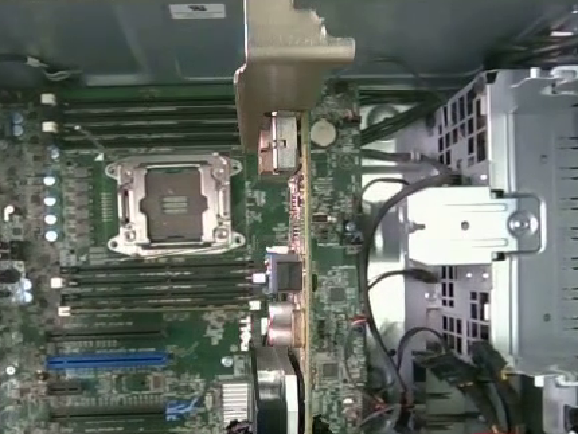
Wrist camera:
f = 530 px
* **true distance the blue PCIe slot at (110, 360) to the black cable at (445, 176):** 10.8 inches
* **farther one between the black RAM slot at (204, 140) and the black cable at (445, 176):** the black RAM slot
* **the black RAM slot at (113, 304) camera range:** 15.8 inches
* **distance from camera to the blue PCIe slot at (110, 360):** 15.8 inches
